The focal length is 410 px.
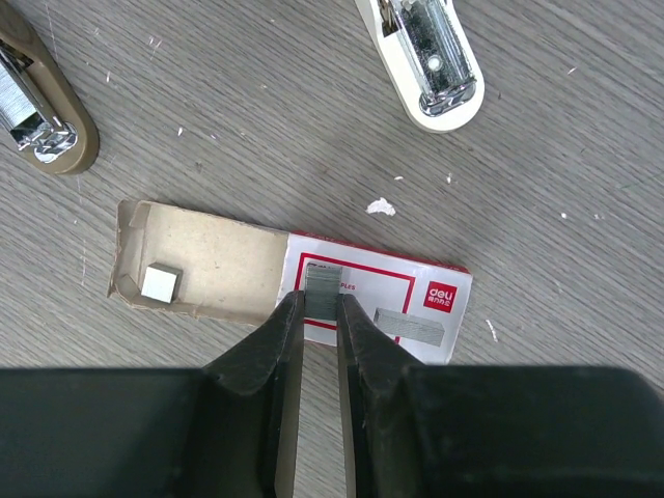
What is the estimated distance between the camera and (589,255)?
0.499ft

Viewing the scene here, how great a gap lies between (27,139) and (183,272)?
7.2 cm

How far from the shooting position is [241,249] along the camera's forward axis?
16.0 cm

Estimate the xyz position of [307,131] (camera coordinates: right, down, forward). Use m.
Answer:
(-0.007, -0.046, 0.153)

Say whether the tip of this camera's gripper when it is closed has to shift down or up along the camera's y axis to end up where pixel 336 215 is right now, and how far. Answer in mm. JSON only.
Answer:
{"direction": "up", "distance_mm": 33}

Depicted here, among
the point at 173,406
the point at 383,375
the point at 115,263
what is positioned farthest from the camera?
the point at 115,263

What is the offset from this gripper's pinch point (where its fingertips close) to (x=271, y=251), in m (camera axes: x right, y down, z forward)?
(-0.019, -0.019, 0.009)

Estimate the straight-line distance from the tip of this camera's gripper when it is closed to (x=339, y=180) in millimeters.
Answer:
47

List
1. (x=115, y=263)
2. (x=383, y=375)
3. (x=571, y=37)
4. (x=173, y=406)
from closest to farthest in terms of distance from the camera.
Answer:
(x=173, y=406) < (x=383, y=375) < (x=571, y=37) < (x=115, y=263)

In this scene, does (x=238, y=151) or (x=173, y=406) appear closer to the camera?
(x=173, y=406)

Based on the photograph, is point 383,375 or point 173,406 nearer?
point 173,406

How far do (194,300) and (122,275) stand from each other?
0.032m

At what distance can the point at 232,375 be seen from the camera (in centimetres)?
7.6

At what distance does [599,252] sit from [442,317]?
0.065 m

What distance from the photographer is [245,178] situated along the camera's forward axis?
0.518ft

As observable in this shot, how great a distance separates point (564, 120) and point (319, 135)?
0.293 feet

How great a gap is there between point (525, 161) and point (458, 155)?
2.5 centimetres

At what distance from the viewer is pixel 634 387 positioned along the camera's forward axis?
0.110 feet

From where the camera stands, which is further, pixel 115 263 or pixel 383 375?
pixel 115 263

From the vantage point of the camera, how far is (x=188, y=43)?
0.152 metres

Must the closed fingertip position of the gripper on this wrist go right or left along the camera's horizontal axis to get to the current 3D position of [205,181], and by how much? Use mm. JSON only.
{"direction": "left", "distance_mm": 45}

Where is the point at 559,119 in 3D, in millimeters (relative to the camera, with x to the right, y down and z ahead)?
(84, -48, 146)

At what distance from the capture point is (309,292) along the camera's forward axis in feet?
0.481

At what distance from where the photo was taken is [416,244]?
0.157m

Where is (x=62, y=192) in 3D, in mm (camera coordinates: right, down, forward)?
(-107, -25, 164)

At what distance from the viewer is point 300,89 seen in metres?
0.151

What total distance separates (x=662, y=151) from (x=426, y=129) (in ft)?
0.279
